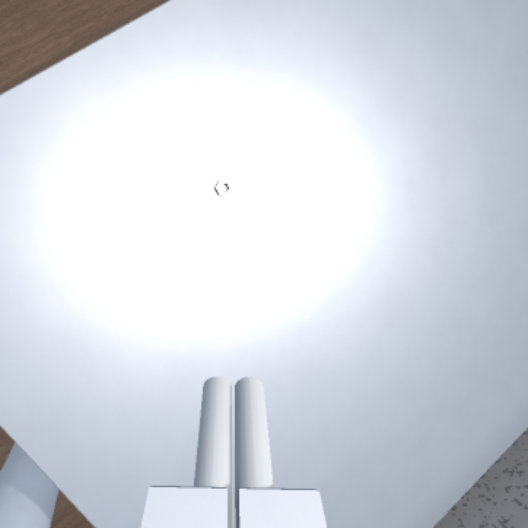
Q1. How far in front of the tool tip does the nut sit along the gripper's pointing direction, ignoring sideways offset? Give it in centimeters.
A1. 27.7

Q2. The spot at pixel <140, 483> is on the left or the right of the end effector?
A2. left

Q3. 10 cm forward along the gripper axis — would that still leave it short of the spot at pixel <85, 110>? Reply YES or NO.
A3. YES.

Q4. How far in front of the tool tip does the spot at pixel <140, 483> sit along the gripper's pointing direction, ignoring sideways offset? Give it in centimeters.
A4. 13.5

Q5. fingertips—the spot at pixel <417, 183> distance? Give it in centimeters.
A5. 42.5

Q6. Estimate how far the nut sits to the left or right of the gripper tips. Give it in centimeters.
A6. 0.5 left

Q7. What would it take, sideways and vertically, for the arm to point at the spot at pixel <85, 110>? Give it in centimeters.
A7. 14.4 left, 7.7 up

